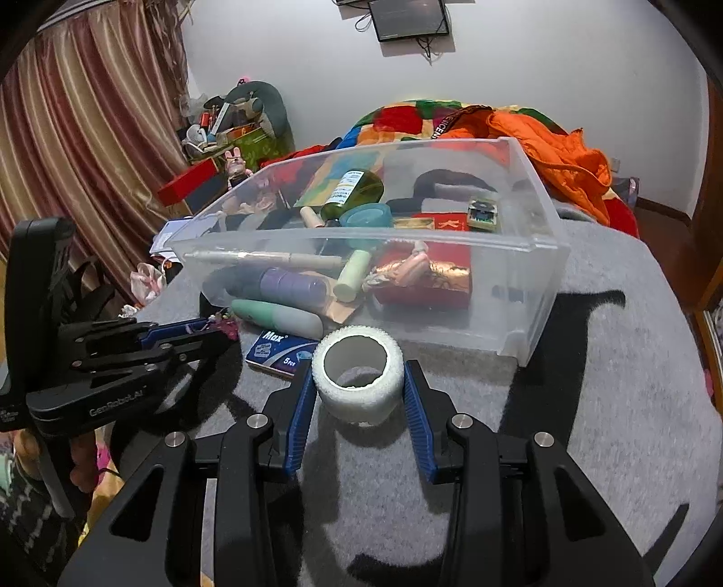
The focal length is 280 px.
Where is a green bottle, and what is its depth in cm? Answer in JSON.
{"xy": [360, 186], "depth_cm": 22.7}
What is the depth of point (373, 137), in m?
0.705
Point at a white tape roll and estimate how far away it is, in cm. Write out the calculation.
Position in the image: (350, 347)
Opposite edges: (351, 422), (362, 326)
Size in pixels = √((362 − 351)² + (422 − 326)²) = 97 px
Real size ≈ 4.2 cm
Depth = focal length × real size / size in pixels = 280 × 4.2 / 97 = 12.1 cm
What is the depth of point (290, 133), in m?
1.730
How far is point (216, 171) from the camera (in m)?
1.133
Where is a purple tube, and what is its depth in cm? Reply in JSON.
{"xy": [287, 288], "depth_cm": 16.1}
